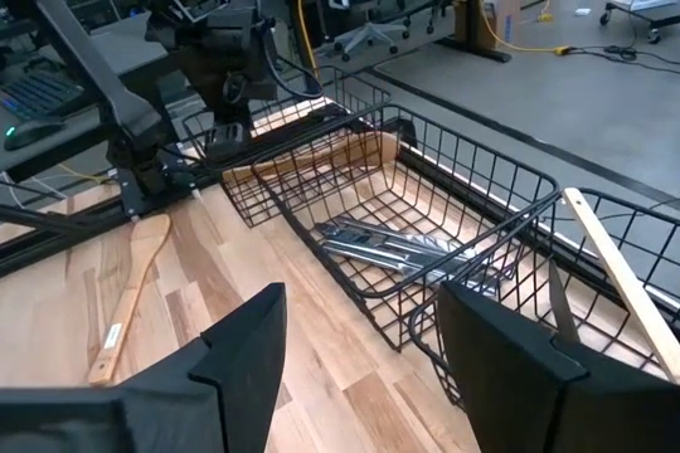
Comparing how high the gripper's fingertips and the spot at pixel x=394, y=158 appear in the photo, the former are lower.
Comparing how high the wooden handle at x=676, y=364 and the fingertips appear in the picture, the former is lower.
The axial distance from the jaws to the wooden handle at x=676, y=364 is 11.9 centimeters.
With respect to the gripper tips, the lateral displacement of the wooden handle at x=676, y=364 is 21.5 centimeters to the right.
